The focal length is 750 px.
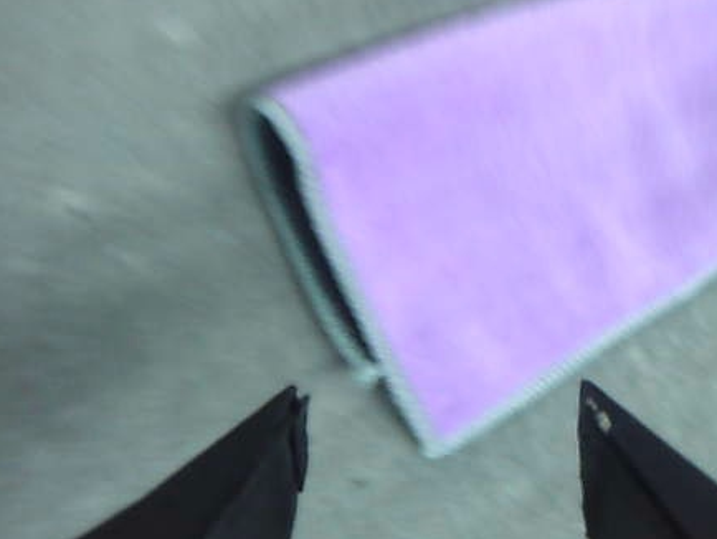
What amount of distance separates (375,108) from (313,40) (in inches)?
1.80

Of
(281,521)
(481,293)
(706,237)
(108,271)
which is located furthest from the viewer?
(706,237)

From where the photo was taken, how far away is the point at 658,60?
30.9 centimetres

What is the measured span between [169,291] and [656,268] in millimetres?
189

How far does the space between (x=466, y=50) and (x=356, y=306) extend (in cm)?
10.5

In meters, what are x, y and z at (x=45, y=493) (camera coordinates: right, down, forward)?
(-0.089, 0.064, 0.233)

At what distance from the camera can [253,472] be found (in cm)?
10.0

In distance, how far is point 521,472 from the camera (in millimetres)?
271

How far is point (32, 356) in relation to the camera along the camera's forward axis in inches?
9.38

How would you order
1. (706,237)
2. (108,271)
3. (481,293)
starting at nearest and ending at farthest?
1. (108,271)
2. (481,293)
3. (706,237)

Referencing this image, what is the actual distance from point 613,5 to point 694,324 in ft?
0.453

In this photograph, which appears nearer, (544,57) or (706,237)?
(544,57)

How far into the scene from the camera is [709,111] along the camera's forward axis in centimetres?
31.6

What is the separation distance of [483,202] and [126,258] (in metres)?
0.123

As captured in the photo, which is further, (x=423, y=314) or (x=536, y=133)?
(x=536, y=133)

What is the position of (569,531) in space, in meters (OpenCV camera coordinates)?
(0.076, 0.095, 0.272)

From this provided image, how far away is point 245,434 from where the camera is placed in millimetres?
111

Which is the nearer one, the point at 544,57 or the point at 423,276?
the point at 423,276

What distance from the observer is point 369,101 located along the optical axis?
0.829 ft

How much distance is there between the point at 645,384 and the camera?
29.1 centimetres

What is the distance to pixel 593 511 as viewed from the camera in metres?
0.113

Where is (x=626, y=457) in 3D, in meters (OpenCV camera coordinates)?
(0.036, 0.025, 0.099)

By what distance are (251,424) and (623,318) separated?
213 millimetres
